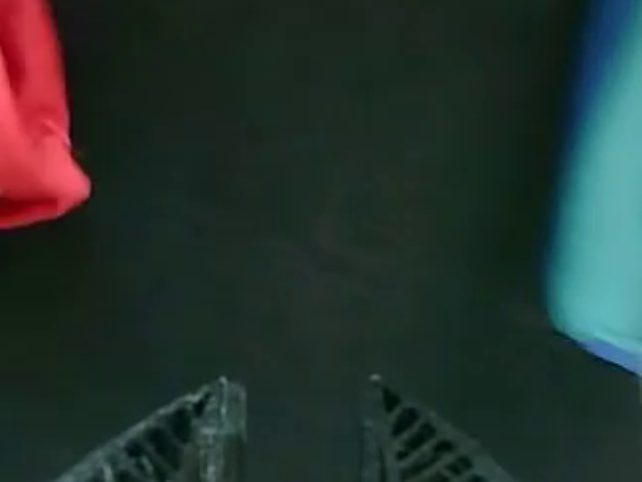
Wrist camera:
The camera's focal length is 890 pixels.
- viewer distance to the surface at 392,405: 12.9 centimeters.
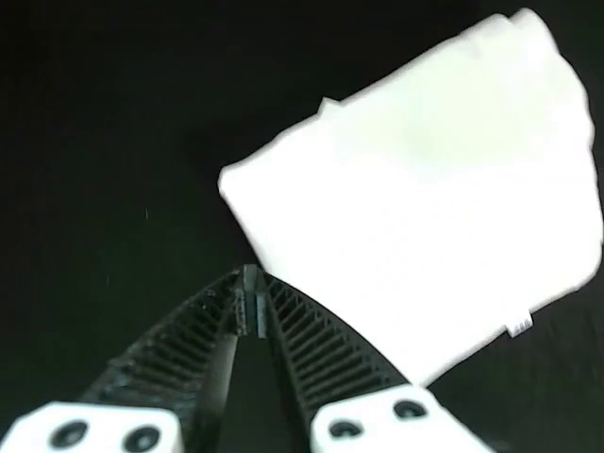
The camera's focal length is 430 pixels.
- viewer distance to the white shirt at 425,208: 24.4 centimeters.
